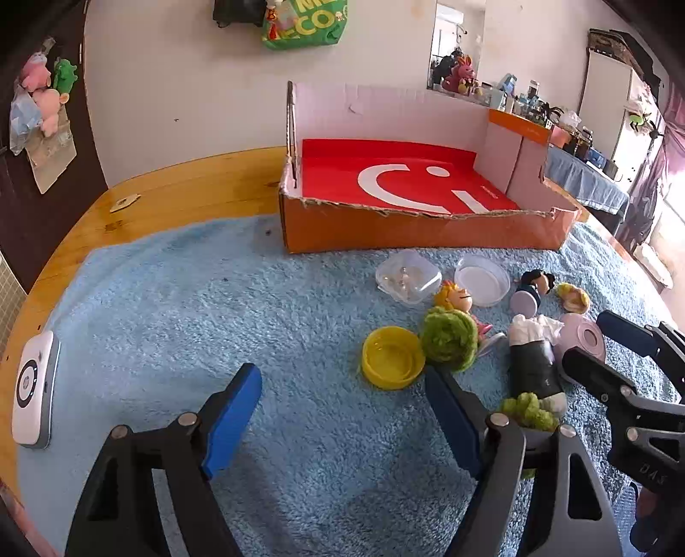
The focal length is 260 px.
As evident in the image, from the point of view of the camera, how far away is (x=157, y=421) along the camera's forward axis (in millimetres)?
98

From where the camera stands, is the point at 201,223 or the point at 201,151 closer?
the point at 201,223

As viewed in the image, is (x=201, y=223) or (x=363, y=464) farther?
(x=201, y=223)

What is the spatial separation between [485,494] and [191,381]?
0.134m

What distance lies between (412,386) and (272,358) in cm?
7.2

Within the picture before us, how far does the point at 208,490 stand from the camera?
0.149ft

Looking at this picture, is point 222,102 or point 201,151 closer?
point 222,102

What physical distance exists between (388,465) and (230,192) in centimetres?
29.5

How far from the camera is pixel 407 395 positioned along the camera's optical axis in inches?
4.62

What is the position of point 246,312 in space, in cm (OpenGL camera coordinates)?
(-5.7, -0.9, -14.7)

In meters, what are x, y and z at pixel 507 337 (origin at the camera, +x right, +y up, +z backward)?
(0.102, -0.025, -0.139)

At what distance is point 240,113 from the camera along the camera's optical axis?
36.52 inches

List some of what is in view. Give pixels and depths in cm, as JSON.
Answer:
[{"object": "green woolly ball", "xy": [448, 339], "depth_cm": 11.5}, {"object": "yellow cap", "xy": [393, 358], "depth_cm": 12.6}]

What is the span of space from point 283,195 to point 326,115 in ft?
0.690

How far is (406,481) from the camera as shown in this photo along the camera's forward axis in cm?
8.9

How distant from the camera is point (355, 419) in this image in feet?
0.358

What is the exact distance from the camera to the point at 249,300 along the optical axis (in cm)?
15.3

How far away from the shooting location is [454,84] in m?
0.921
